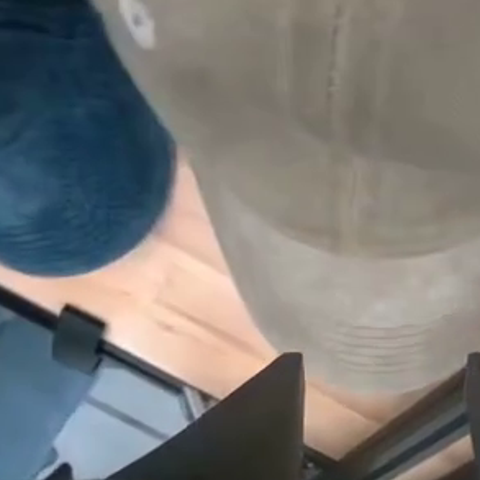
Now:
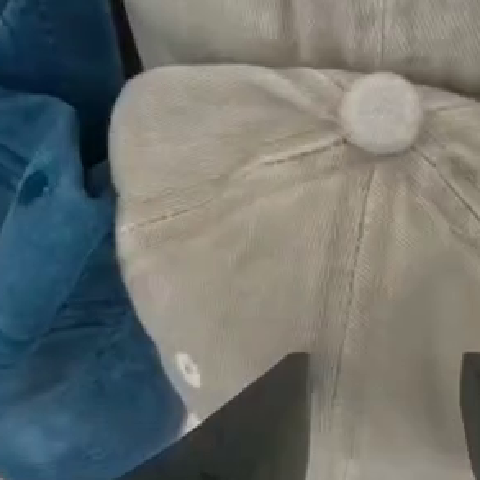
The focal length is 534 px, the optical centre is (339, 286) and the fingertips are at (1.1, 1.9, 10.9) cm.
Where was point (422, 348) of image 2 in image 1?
out of view
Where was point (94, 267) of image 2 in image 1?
out of view
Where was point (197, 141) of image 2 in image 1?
out of view
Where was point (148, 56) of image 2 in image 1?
out of view
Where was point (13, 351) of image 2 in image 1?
out of view
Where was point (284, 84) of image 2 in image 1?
out of view
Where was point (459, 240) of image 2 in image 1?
out of view
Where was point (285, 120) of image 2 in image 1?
out of view
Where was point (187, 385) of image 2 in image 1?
[137, 45]
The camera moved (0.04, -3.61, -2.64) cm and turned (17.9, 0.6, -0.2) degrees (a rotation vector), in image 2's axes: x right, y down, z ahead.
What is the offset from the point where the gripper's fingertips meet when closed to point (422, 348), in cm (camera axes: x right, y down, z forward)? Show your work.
Same point in image 1: out of view, so can't triangulate
Depth by eye ≈ 11.6 cm
Right of the camera = (x − centre x) × depth ÷ focal length = (422 − 339) × 11.6 ÷ 534 = 1.8 cm
Down from the camera = (y − centre y) × depth ÷ focal length = (348 − 286) × 11.6 ÷ 534 = 1.3 cm
Offset = (right, down, depth) − fingertips = (1.8, 1.3, 11.6) − (1.1, 1.9, 10.9) = (0.7, -0.6, 0.7) cm
Between the fingers? maybe
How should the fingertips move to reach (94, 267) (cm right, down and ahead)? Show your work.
Same point in image 1: out of view, so can't triangulate
Depth by eye ≈ 15.7 cm
Right of the camera = (x − centre x) × depth ÷ focal length = (94 − 339) × 15.7 ÷ 534 = -7.2 cm
Down from the camera = (y − centre y) × depth ÷ focal length = (267 − 286) × 15.7 ÷ 534 = -0.6 cm
Offset = (right, down, depth) − fingertips = (-7.2, -0.6, 15.7) − (1.1, 1.9, 10.9) = (-8.3, -2.5, 4.8) cm
Between the fingers? no
